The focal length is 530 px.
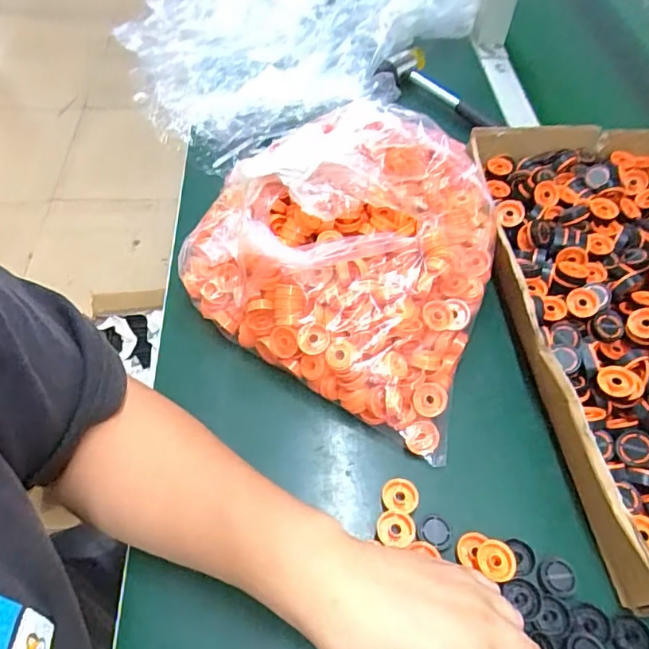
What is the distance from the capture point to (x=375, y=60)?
0.635 metres

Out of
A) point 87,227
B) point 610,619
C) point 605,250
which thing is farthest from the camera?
point 87,227

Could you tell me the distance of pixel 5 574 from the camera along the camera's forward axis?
0.236 m

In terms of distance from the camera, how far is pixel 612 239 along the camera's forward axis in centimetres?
49.2

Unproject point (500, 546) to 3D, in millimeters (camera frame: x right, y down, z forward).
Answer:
(120, 151, 361)

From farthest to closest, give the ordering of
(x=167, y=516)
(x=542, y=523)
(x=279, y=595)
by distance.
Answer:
(x=542, y=523) > (x=167, y=516) > (x=279, y=595)

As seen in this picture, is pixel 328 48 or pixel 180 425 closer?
pixel 180 425

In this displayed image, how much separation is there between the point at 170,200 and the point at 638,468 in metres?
1.489

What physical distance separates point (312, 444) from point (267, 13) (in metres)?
0.535

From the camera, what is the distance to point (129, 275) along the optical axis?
1555 mm

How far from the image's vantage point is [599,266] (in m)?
0.480

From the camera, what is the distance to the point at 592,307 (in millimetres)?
450

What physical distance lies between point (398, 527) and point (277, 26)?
1.961ft

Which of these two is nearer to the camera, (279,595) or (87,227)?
(279,595)

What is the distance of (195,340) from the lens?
1.559 ft

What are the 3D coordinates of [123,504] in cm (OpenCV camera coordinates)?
(-12.2, 11.0, 32.3)

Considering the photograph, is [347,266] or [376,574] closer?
[376,574]

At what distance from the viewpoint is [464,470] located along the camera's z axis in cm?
41.8

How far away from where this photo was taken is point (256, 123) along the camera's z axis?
1.966ft

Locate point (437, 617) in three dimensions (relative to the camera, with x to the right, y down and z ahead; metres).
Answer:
(0.058, 0.151, 0.274)

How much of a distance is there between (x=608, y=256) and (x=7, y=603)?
1.662ft

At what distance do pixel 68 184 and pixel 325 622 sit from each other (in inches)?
69.89

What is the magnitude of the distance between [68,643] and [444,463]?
267 millimetres
